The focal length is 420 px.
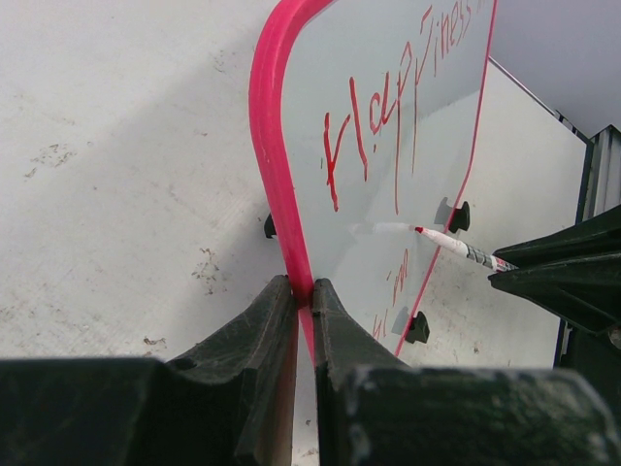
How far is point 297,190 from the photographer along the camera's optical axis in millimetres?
119

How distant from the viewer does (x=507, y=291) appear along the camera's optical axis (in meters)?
0.296

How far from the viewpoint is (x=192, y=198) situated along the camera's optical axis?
0.342 m

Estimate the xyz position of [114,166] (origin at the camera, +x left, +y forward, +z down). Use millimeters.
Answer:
(151, 327, -51)

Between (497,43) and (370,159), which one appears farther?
(497,43)

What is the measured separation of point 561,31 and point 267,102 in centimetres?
70.7

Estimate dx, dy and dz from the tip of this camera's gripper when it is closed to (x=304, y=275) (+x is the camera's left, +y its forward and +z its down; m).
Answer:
(0.000, -0.019, -0.006)

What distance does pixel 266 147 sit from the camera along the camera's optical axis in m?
0.103

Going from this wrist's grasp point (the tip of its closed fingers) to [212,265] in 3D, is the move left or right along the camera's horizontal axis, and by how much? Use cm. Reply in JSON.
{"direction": "left", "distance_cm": 7.4}

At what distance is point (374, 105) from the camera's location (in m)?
0.156

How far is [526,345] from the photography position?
43.3 centimetres

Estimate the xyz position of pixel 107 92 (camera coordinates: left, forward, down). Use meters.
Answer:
(0.167, 0.348, -0.115)

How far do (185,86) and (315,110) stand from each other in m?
0.303

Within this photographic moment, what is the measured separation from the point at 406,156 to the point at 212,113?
228 millimetres

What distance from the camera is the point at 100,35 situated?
367mm

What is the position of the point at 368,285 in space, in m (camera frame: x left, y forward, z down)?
(-0.028, 0.205, 0.026)

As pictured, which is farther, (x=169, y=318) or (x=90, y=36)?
(x=90, y=36)

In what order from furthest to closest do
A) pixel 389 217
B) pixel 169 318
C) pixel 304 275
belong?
pixel 169 318 > pixel 389 217 > pixel 304 275

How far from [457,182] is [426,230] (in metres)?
0.123

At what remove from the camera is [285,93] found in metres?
0.102

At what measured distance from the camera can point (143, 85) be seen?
0.364 metres

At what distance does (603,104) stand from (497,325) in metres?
0.477

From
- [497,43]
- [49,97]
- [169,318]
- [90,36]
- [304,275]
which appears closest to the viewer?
[304,275]

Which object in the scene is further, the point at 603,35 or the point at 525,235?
the point at 603,35

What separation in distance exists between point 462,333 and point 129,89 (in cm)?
37.5

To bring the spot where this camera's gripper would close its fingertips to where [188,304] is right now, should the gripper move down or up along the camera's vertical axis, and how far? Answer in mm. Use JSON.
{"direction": "down", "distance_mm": 34}

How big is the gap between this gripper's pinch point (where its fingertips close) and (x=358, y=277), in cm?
4.4
